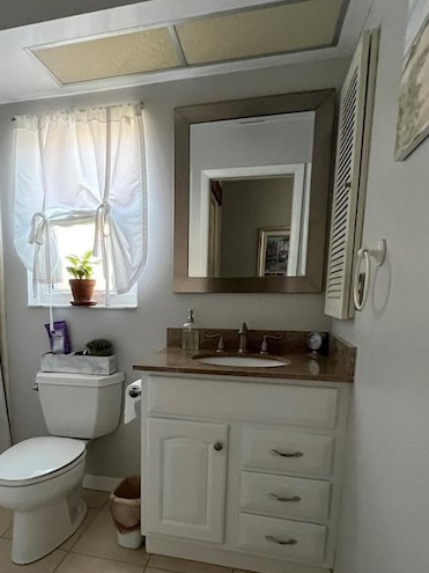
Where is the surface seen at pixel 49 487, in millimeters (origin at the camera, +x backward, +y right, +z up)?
(-1346, -687, -840)

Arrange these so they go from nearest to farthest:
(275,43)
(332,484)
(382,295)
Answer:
1. (382,295)
2. (332,484)
3. (275,43)

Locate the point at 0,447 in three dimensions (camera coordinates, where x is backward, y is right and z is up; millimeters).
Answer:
(-1892, -1254, -941)

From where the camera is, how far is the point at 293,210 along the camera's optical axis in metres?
1.94

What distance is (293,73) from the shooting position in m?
1.96

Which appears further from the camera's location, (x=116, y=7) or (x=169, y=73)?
(x=169, y=73)

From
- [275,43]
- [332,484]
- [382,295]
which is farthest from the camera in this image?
[275,43]

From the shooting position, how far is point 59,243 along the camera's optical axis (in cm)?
203

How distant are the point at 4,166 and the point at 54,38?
0.79 metres

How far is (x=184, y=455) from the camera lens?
1439mm

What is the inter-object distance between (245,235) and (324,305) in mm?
500

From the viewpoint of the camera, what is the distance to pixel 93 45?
1678mm

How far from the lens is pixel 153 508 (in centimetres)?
145

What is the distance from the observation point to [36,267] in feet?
6.46

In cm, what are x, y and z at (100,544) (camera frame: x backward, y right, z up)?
(-149, -53, -121)

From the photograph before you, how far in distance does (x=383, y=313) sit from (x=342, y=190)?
29.1 inches

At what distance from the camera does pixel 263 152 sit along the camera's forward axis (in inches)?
77.7

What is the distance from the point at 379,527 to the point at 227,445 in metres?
0.63

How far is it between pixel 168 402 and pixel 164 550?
2.32 ft

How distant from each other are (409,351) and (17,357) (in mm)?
1980

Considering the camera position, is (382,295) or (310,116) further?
(310,116)

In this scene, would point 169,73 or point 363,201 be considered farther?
point 169,73

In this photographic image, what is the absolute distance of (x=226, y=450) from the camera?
142 cm
